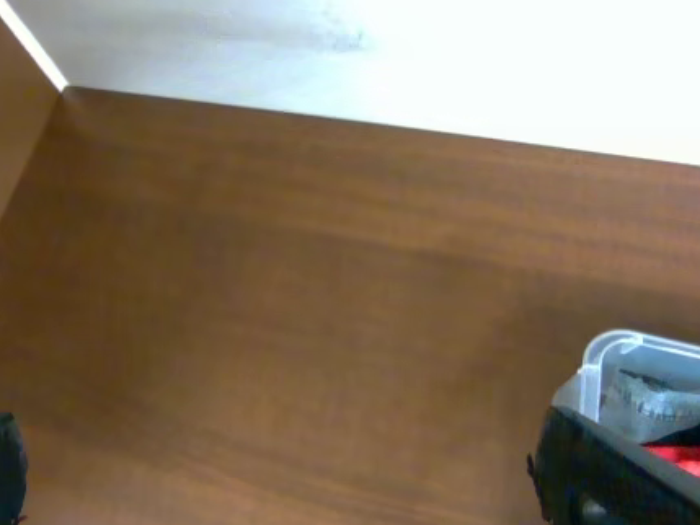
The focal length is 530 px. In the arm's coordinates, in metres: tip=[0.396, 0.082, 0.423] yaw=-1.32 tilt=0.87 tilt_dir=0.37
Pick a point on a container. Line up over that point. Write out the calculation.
Container: pixel (692, 366)
Going straight down, the gripper lands at: (349, 472)
Offset right in the picture ≈ 0.250 m
Offset up in the picture ≈ 0.070 m
Picture right, in the arm's axes = (cos(yaw), sin(yaw)) = (cos(-1.32), sin(-1.32)) = (0.248, -0.969)
Picture up, in the arm's axes = (-sin(yaw), cos(yaw)) = (0.969, 0.248)
Move = offset right × picture right + offset up × picture up = 0.250 × (0.248, -0.969) + 0.070 × (0.969, 0.248) = (0.130, -0.225) m
Target = tip + move = (0.396, 0.082) + (0.130, -0.225) = (0.526, -0.143) m
Length of the move = √(0.130² + (-0.225)²) = 0.260 m
Lined up to begin with (within 0.02 m)? 0.260 ≥ 0.02, so no
